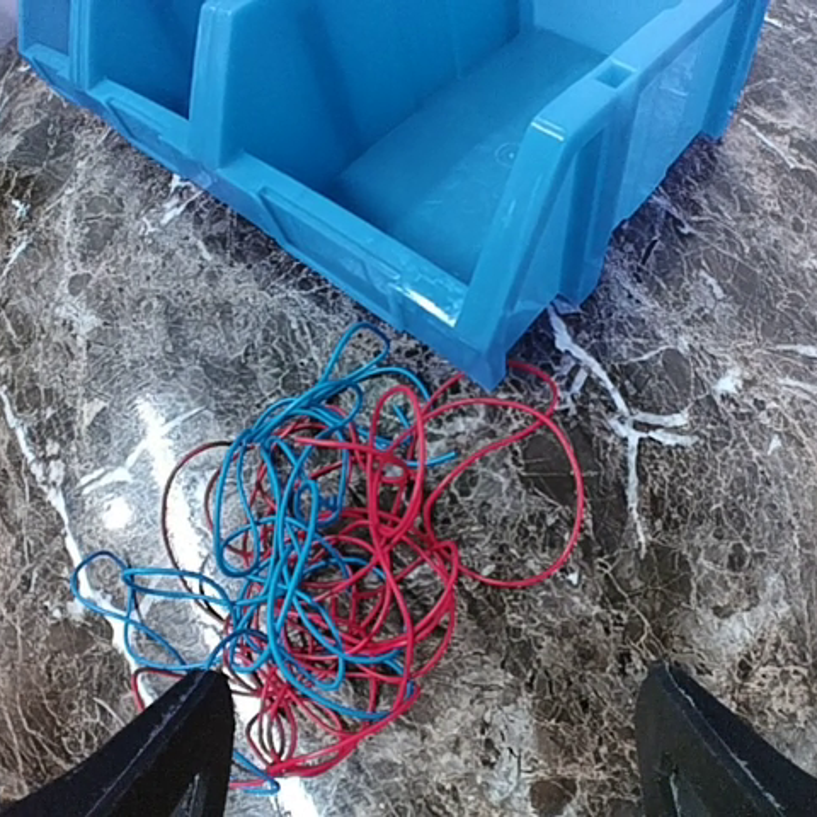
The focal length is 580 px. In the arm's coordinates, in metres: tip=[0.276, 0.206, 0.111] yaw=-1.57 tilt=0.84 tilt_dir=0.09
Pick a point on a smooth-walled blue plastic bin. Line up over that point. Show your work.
Smooth-walled blue plastic bin: pixel (450, 154)
Spot straight below the gripper: (462, 674)
Error right in the image: about -0.001 m
Error up in the image: about 0.231 m
Image right, in the arm's axes = (cos(yaw), sin(yaw)) = (cos(-1.57), sin(-1.57)) = (0.001, -1.000)
Image up, in the arm's axes = (-sin(yaw), cos(yaw)) = (1.000, 0.001)
Move = error right * image right + error up * image up = -0.001 * (0.001, -1.000) + 0.231 * (1.000, 0.001) = (0.231, 0.001) m
Goal = tip + move = (0.276, 0.206) + (0.231, 0.001) = (0.507, 0.207) m
Length of the move = sqrt(0.231^2 + 0.001^2) = 0.231 m
Lined up before the move (within 0.02 m)? 0.231 >= 0.02, so no
